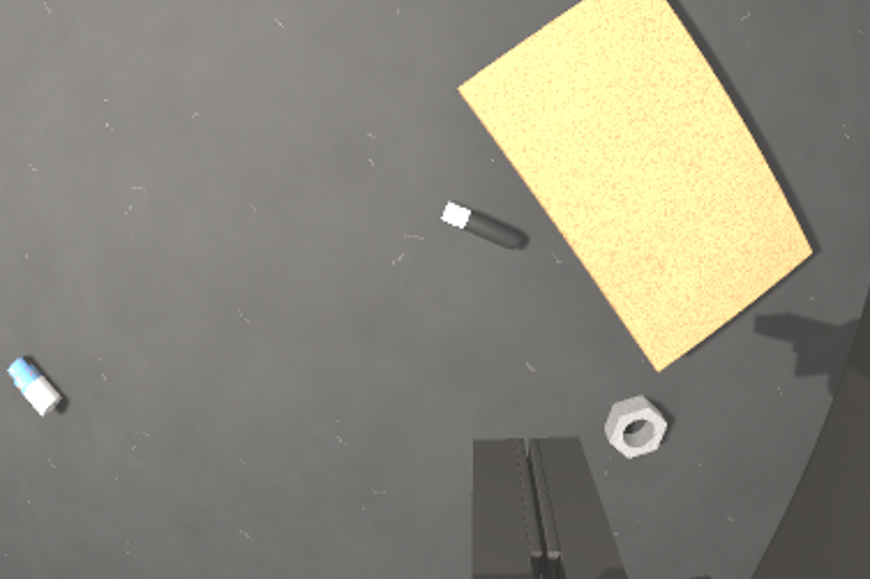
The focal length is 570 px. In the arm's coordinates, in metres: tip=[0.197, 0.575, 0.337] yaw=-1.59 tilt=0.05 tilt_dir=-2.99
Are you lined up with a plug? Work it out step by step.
Plug: at (483, 227)
Spot straight below the gripper: (488, 230)
Offset right in the image ≈ -0.003 m
Offset up in the image ≈ 0.002 m
Image right, in the arm's axes = (cos(yaw), sin(yaw)) = (cos(-1.59), sin(-1.59)) = (-0.019, -1.000)
Image up, in the arm's axes = (-sin(yaw), cos(yaw)) = (1.000, -0.019)
Move = offset right · image right + offset up · image up = -0.003 · (-0.019, -1.000) + 0.002 · (1.000, -0.019) = (0.002, 0.003) m
New position = tip + move = (0.197, 0.575) + (0.002, 0.003) = (0.199, 0.578) m
Length of the move = √(0.002² + 0.003²) = 0.004 m
Lined up (within 0.02 m)? 0.004 < 0.02, so yes
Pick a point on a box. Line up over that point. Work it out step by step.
Box: at (642, 164)
Spot straight below the gripper: (488, 230)
Offset right in the image ≈ 0.084 m
Offset up in the image ≈ 0.045 m
Image right, in the arm's axes = (cos(yaw), sin(yaw)) = (cos(-1.59), sin(-1.59)) = (-0.019, -1.000)
Image up, in the arm's axes = (-sin(yaw), cos(yaw)) = (1.000, -0.019)
Move = offset right · image right + offset up · image up = 0.084 · (-0.019, -1.000) + 0.045 · (1.000, -0.019) = (0.043, -0.085) m
New position = tip + move = (0.197, 0.575) + (0.043, -0.085) = (0.240, 0.490) m
Length of the move = √(0.043² + (-0.085)²) = 0.095 m
Lined up before the move (within 0.02 m)? 0.095 ≥ 0.02, so no
